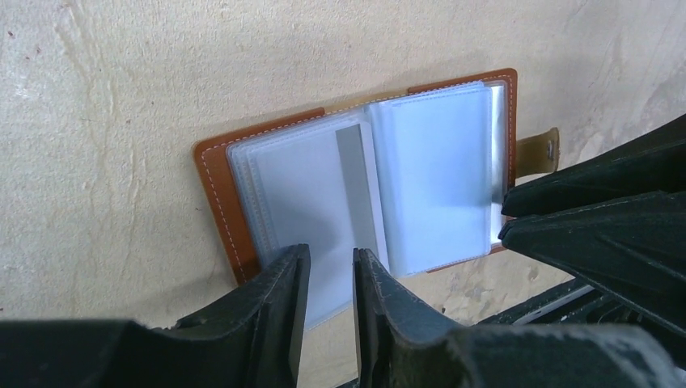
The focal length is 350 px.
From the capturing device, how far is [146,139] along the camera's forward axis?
124 millimetres

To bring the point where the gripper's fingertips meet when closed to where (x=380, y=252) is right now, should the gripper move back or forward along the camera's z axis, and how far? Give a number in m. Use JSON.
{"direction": "forward", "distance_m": 0.031}

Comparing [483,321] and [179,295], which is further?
[483,321]

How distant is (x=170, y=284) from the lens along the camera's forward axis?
141 mm

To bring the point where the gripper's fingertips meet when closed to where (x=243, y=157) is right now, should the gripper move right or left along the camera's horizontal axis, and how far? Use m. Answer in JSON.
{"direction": "left", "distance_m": 0.032}

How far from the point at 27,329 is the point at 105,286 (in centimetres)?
11.6

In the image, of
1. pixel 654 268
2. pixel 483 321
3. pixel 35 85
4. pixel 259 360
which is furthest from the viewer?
pixel 483 321

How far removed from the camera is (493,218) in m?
0.19

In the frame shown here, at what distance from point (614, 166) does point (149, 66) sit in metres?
0.19

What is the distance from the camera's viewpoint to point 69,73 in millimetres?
109

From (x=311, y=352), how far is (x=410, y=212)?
0.305ft

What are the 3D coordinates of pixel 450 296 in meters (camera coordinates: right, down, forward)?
(0.069, 0.067, 0.235)

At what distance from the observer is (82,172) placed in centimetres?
11.7

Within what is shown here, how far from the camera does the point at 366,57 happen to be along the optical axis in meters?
0.16

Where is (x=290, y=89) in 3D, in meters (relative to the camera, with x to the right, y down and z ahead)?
(-0.025, -0.045, 0.145)

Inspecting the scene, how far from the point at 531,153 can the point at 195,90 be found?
163 millimetres

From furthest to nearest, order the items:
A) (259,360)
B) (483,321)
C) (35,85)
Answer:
(483,321) → (35,85) → (259,360)

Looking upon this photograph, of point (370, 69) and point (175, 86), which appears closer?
point (175, 86)

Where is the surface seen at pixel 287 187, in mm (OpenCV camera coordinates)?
(-25, -4, 145)

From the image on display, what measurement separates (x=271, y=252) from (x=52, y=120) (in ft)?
0.29

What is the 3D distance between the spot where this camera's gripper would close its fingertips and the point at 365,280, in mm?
49

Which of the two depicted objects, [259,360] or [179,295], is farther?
[179,295]

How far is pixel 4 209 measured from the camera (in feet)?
0.36

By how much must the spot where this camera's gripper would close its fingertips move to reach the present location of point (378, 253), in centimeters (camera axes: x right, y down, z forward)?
(2.3, 0.5, 3.0)

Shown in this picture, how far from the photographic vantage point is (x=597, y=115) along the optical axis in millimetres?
270

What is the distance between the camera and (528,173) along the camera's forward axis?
0.19 meters

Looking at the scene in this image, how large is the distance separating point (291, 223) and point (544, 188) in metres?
0.12
